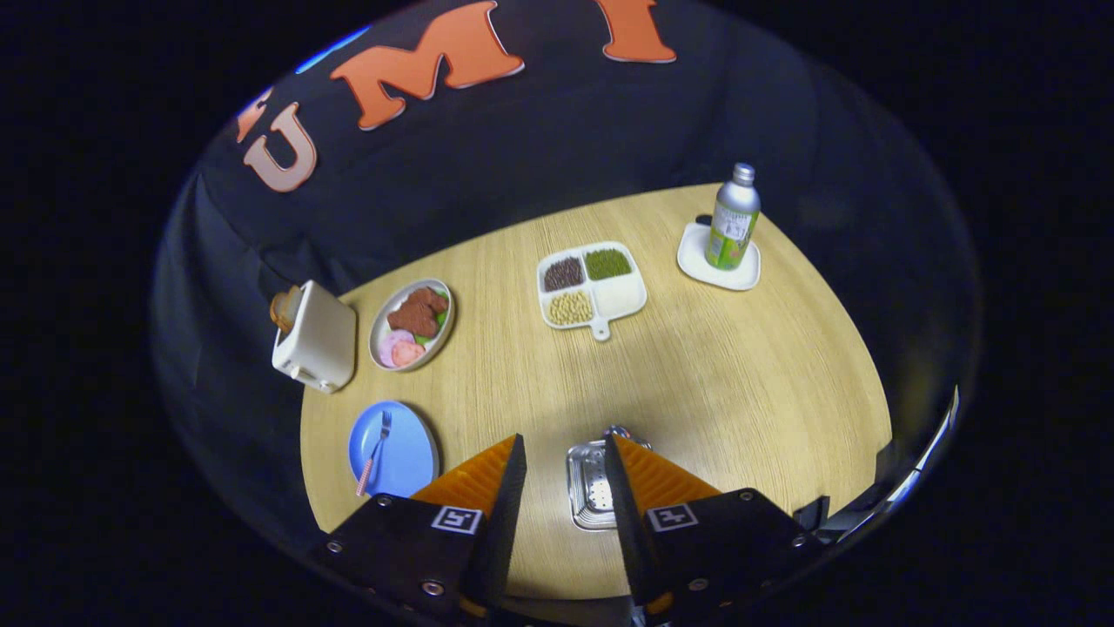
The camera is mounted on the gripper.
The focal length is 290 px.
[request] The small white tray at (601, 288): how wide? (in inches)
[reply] 6.1 in
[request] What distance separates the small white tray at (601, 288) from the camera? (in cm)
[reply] 39.8 cm
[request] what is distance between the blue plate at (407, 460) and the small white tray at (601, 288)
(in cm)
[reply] 40.9 cm
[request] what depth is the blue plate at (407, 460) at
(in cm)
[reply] 32.8 cm
